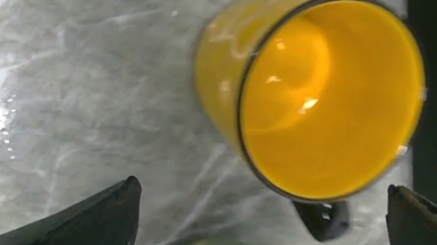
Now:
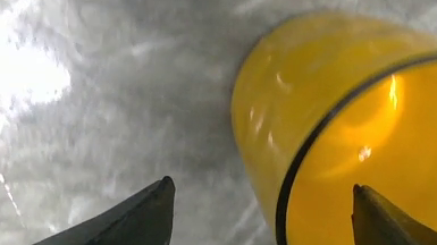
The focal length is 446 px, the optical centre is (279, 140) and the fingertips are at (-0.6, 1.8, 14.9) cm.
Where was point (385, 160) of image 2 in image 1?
[323, 108]
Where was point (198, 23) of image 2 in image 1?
out of view
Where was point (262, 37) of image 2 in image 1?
[218, 13]
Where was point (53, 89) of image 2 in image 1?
[49, 46]
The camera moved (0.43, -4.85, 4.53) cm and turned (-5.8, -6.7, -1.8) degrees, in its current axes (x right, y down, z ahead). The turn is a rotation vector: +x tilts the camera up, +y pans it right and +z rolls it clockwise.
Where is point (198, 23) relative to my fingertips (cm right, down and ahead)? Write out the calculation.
In image 1: out of view, so can't triangulate
Depth: about 17.3 cm
Right of the camera = (x - centre x) * depth / focal length = (198 - 279) * 17.3 / 446 = -3.1 cm
Down from the camera = (y - centre y) * depth / focal length = (23 - 140) * 17.3 / 446 = -4.5 cm
From the fingertips = (right, down, depth) - fingertips = (-3.1, -4.5, 17.3) - (-0.6, 1.8, 14.9) = (-2.5, -6.3, 2.4) cm
Would the fingertips close on that exact spot? no
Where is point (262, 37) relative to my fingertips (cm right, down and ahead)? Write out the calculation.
In image 1: (218, 13)
Lens distortion: small
With the camera's turn undone = (218, 13) rotated by (5.8, 6.7, 1.8) degrees = (274, -37)
Disparity in y = -37 - 37 = -74 px
Pixels from centre = -37 - 140 = -177 px
Depth = (focal length * move down - pixels from centre * move ahead) / disparity = (446 * (-4.85) - (-177) * 4.53) / (-74) = (-2163.1 - (-801.81)) / (-74) = -1361.29 / (-74) = 18.4 cm
Right of the camera = (x - centre x) * depth / focal length = (262 - 279) * 18.4 / 446 = -0.7 cm
Down from the camera = (y - centre y) * depth / focal length = (37 - 140) * 18.4 / 446 = -4.2 cm
From the fingertips = (right, down, depth) - fingertips = (-0.7, -4.2, 18.4) - (-0.6, 1.8, 14.9) = (-0.1, -6.0, 3.5) cm
Would the fingertips close on that exact spot? no
